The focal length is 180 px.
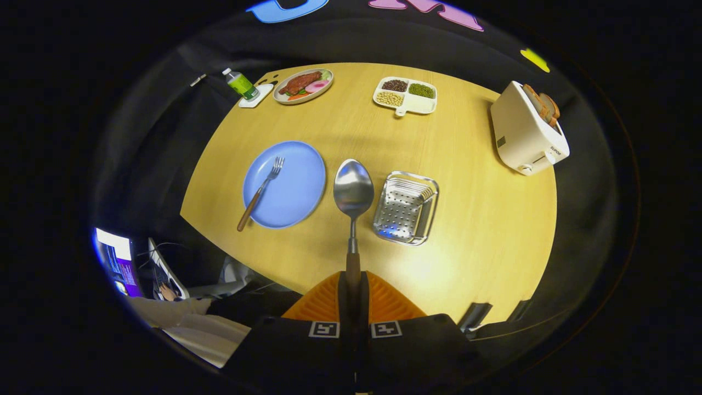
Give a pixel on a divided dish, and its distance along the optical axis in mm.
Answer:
(406, 95), 355 mm

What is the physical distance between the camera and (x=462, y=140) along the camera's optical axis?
321mm

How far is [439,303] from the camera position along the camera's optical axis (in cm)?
26.4

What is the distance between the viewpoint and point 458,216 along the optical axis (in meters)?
0.292

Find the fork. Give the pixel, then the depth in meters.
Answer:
(256, 197), 0.347 meters

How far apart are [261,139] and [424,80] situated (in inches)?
20.57

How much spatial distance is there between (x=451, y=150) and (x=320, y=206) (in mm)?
300

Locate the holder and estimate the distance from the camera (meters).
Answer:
(406,207), 0.306 meters

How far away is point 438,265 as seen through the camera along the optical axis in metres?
0.281

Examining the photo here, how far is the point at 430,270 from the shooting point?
0.282m

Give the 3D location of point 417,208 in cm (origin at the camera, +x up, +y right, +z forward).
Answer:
(-0.8, 10.7, 30.2)

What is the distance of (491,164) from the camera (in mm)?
298

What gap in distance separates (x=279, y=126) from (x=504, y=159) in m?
0.562

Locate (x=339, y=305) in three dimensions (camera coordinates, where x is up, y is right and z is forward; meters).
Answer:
(-0.066, -0.009, 0.088)

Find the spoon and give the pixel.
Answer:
(354, 192)

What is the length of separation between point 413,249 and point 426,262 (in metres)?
0.037

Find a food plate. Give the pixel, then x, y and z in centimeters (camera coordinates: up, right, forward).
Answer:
(303, 86), at (41.2, -15.8, 41.5)

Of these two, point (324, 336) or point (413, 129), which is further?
point (413, 129)

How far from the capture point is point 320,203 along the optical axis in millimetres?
348

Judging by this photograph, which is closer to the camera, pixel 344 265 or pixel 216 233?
pixel 344 265

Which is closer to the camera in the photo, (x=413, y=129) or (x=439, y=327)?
(x=439, y=327)

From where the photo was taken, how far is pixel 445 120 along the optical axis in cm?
33.9

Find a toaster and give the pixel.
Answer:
(527, 131)
